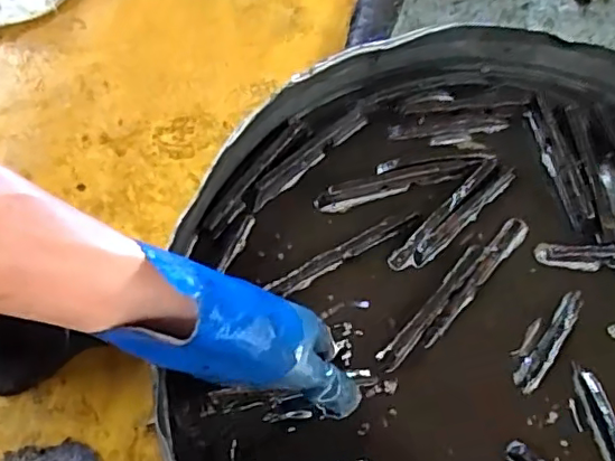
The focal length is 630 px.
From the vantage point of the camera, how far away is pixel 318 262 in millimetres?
531

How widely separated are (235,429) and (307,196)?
8.45 inches

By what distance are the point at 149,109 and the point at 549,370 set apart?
0.760 m

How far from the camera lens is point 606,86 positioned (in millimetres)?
619

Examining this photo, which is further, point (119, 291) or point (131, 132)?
point (131, 132)

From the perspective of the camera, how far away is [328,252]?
535 mm

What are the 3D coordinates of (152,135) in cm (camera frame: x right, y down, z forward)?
(-24.5, -14.9, 101.6)

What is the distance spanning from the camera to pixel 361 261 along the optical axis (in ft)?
1.771

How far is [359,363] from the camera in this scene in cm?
49.9

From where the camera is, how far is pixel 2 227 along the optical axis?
345 millimetres

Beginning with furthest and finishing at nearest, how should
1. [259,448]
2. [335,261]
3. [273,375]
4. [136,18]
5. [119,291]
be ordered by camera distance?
[136,18]
[335,261]
[259,448]
[273,375]
[119,291]

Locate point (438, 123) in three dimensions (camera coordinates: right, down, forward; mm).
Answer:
(122, -99, 593)

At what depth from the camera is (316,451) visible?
18.37 inches

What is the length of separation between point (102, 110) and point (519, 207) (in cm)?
74.0

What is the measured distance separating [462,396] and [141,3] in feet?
3.111

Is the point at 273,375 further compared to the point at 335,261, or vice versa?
the point at 335,261

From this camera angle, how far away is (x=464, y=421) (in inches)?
18.79

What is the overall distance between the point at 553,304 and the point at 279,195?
0.839 feet

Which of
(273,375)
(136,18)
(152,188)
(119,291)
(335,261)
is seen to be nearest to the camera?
(119,291)

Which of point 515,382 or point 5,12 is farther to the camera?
point 5,12

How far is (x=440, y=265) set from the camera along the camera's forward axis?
21.19 inches

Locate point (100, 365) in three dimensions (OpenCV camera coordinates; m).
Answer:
(-0.284, 0.186, 0.851)

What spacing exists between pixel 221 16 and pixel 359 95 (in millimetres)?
618
